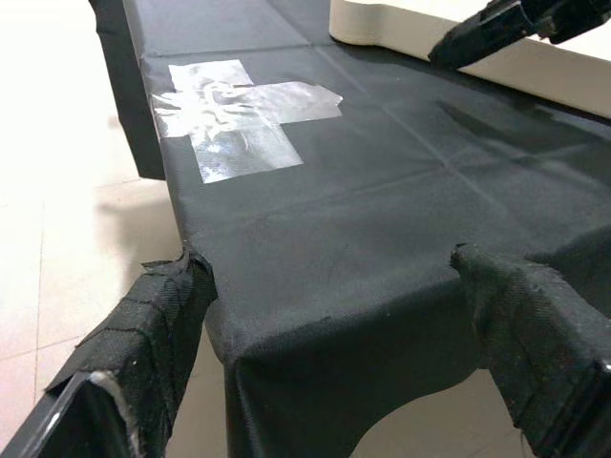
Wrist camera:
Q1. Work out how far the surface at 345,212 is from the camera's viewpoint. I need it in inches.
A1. Approx. 7.1 in

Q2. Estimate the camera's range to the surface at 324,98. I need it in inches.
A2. Approx. 9.9 in

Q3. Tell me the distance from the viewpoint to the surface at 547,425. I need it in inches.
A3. Approx. 2.6 in

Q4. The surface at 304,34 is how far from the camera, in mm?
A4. Approx. 326 mm

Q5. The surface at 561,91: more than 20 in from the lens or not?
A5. No

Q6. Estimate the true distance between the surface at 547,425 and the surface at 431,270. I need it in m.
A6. Approx. 0.094 m

